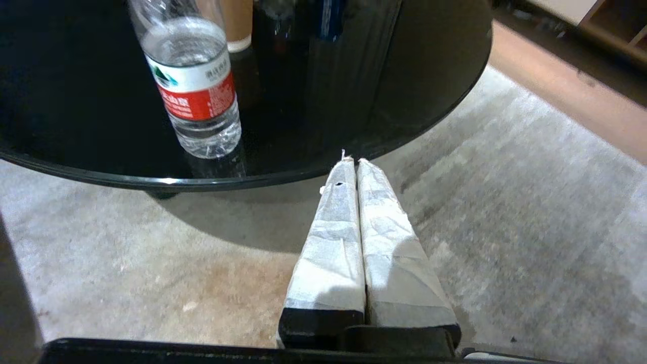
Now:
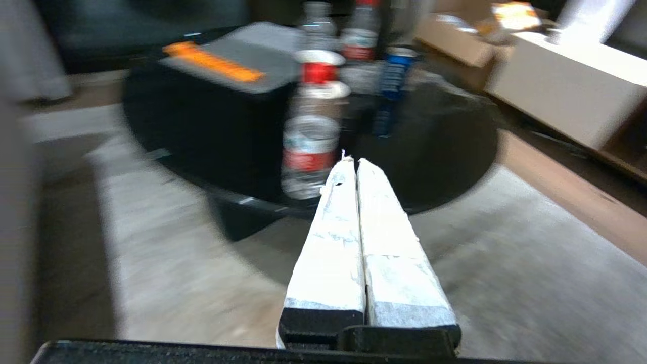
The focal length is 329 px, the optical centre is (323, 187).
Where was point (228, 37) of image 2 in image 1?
out of view
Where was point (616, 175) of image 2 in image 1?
[599, 53]
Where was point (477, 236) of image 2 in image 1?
[454, 147]
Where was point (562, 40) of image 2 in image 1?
out of view
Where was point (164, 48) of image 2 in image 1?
out of view
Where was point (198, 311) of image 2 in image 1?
[135, 293]
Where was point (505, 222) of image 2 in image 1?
[482, 126]
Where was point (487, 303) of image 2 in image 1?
[468, 223]
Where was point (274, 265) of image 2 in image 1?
[221, 220]
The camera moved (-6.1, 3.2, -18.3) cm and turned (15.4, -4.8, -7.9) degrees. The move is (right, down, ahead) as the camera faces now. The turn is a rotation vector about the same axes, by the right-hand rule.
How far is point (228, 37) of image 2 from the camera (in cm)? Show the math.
Same point in image 1: out of view, so can't triangulate
Depth: about 101.4 cm
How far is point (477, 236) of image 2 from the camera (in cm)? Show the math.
Same point in image 1: (454, 147)
Lens distortion: small
Corrected for the turn = (454, 147) rotated by (-15.4, 4.8, 7.9) degrees = (487, 257)
Disparity in y = 257 - 236 = 21 px
Pixels from centre = 257 - 187 = 70 px
Depth = (focal length * move down - pixels from centre * move ahead) / disparity = (329 * 3.2 - 70 * (-18.3)) / 21 = (1052.8 - (-1281)) / 21 = 2333.8 / 21 = 111.1 cm
